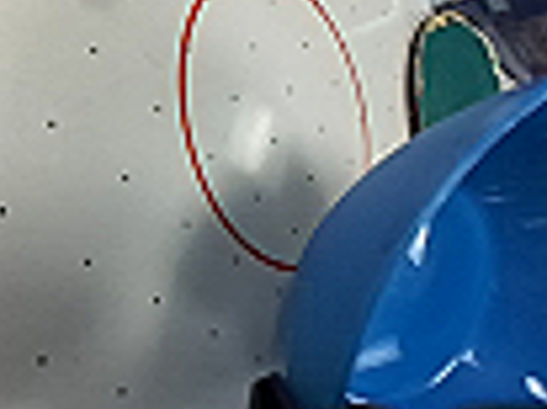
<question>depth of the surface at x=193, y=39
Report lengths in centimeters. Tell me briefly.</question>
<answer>Roughly 16.1 centimetres.</answer>
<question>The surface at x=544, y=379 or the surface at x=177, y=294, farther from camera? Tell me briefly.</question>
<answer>Probably the surface at x=544, y=379.</answer>
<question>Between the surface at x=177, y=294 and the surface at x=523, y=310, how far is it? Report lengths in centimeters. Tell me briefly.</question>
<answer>About 14.6 centimetres, straight-line.</answer>
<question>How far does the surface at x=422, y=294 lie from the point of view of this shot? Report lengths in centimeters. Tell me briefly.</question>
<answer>It's about 21.1 centimetres away.</answer>
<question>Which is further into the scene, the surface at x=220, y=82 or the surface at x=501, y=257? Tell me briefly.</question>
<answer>The surface at x=501, y=257, by depth.</answer>
